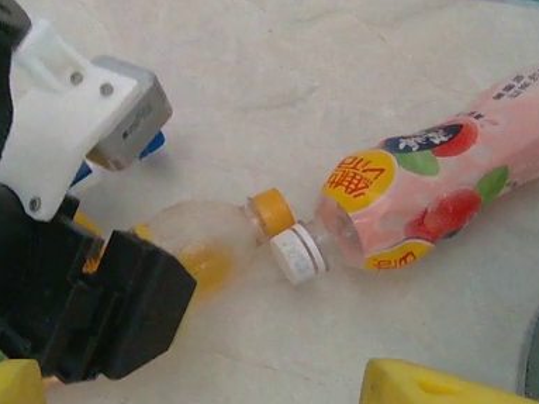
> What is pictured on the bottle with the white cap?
Red fruit and green leaves
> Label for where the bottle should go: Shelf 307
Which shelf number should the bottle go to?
The bottle should go to shelf 307.
> How far forward of the tool tip is the pink bottle seen at (459, 172), along the tool axis? [inches] Format: JSON
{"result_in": 7.8}
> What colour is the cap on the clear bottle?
Yellow-orange
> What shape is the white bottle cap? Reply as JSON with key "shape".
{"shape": "cylindrical"}
